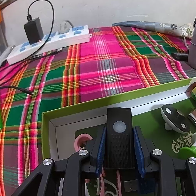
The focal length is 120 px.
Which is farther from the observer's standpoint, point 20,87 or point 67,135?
point 20,87

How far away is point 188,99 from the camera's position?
14.8 centimetres

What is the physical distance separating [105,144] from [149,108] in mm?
79

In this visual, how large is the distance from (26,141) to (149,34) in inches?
15.45

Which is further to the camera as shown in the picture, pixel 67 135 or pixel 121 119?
pixel 67 135

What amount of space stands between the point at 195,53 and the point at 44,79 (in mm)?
295

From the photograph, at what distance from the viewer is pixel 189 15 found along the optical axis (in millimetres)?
391

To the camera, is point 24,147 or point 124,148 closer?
point 124,148

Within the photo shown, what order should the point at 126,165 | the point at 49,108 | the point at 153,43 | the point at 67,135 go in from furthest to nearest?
the point at 153,43 → the point at 49,108 → the point at 67,135 → the point at 126,165

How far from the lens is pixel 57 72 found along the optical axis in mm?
214

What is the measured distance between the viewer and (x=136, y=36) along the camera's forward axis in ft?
0.970

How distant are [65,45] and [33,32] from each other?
10.3 centimetres

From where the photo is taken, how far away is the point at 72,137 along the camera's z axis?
13.6 centimetres

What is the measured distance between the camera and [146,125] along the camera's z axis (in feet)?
0.441

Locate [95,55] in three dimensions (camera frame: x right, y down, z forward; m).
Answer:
(-0.006, -0.087, 0.236)

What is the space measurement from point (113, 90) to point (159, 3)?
0.524 meters

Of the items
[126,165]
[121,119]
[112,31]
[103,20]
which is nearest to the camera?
[126,165]

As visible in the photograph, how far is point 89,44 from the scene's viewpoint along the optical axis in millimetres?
273

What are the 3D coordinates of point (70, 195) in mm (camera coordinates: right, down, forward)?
(-17, 48, 44)

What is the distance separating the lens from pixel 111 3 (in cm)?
37.7

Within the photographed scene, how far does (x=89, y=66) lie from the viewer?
0.210 m

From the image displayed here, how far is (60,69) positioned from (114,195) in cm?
21.4

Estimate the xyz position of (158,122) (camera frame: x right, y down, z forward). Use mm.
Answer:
(75, 32, 134)
